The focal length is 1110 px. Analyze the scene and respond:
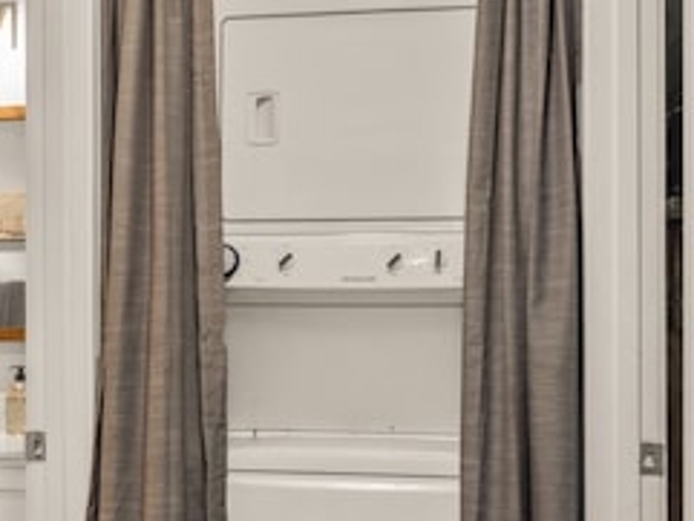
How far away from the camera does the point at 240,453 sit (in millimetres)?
2193

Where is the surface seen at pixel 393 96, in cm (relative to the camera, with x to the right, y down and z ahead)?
(9, -32, 226)

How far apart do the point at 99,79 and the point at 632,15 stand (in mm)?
1011

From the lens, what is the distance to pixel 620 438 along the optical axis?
81.5 inches

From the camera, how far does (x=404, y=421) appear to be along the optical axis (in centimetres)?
228

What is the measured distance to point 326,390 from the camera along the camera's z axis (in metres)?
2.30

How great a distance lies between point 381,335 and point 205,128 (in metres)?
0.55

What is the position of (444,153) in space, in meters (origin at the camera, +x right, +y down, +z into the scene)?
(0.19, -0.20, 2.25)

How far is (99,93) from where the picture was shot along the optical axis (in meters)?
2.22

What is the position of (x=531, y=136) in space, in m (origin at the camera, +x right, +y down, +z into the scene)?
(0.33, -0.22, 2.13)

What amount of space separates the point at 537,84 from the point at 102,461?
1.09m

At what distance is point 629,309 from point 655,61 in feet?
1.48

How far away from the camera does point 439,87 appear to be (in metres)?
2.26

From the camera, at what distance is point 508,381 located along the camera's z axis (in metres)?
2.10

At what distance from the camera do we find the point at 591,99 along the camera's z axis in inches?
84.6

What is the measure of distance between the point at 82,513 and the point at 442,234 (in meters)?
0.91

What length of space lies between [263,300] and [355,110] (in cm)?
42

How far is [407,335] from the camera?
229 cm
